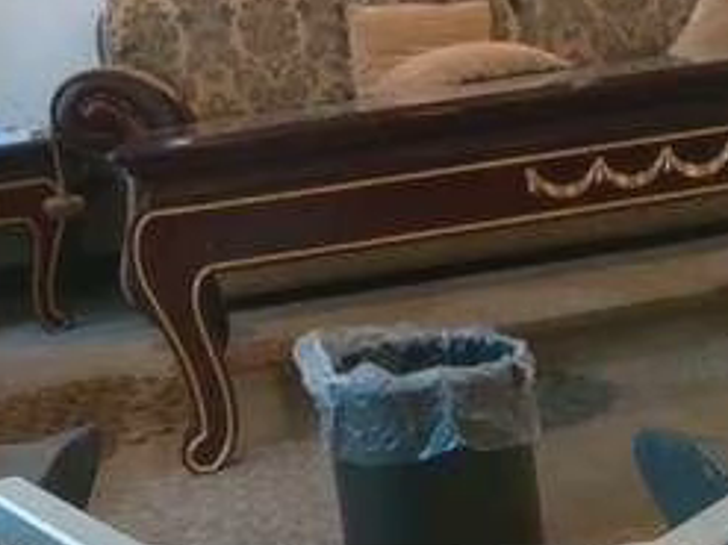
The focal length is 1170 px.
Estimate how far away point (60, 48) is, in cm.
381.8
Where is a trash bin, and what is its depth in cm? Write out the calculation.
Pixel: (428, 410)
Endpoints: (325, 440), (534, 434)
Size in the image = √((534 - 325)² + (440 - 434)²) = 209 px
Physical size ≈ 21.4 cm
Depth = focal length · physical size / size in the image = 1170 · 21.4 / 209 = 119.8 cm
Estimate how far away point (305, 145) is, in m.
1.752
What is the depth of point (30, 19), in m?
3.805
